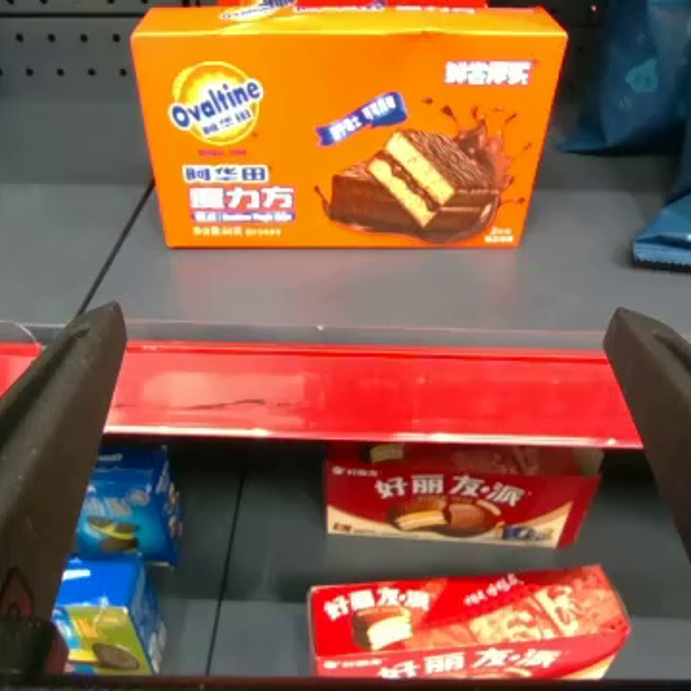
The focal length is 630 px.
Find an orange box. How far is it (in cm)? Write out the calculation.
Position in the image: (348, 125)
Opposite edges: (144, 123), (546, 123)
Span in the image = 546 - 144 = 402 px
Actual span ≈ 17.9 cm
Distance from the camera = focal length * actual span / span in the image = 630 * 17.9 / 402 = 28.1 cm
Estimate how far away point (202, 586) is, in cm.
59.7
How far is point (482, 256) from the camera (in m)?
0.318
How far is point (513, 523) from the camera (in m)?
0.616
